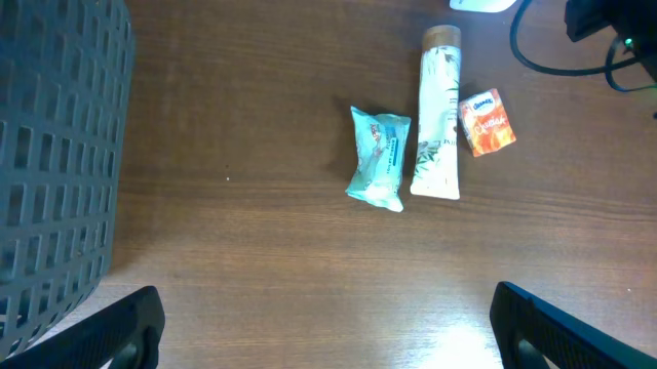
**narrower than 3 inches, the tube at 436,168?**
Yep

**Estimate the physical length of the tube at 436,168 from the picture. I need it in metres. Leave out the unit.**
0.222

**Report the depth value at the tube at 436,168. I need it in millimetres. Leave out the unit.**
400

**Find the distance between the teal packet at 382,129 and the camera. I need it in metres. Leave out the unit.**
0.400

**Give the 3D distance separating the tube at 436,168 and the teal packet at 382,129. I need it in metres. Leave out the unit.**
0.080

